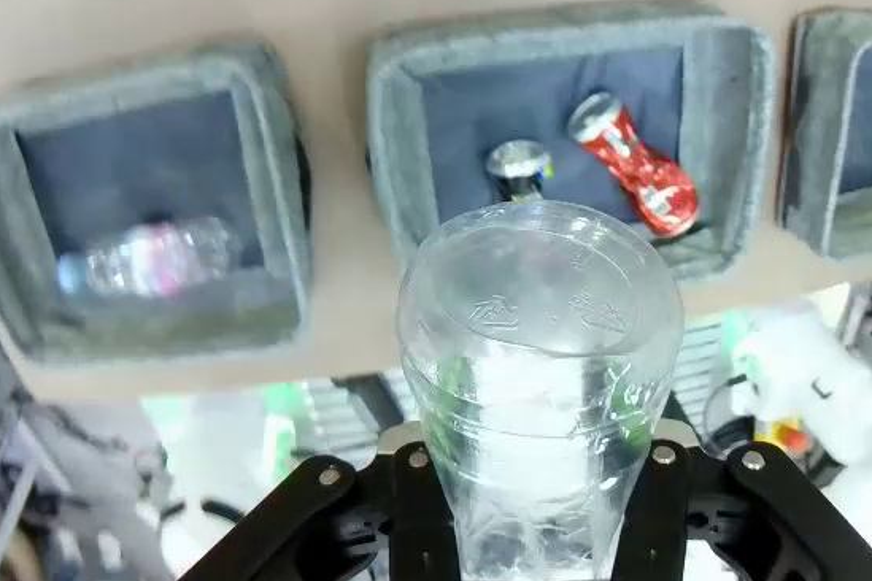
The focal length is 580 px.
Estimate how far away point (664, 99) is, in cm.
45.2
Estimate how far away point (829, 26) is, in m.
0.410
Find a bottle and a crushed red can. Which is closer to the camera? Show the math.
Bottle: at (159, 261), depth ≈ 38.4 cm
Crushed red can: at (663, 194), depth ≈ 44.6 cm
Depths: 38.4 < 44.6
Closer: bottle
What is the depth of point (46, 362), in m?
0.376
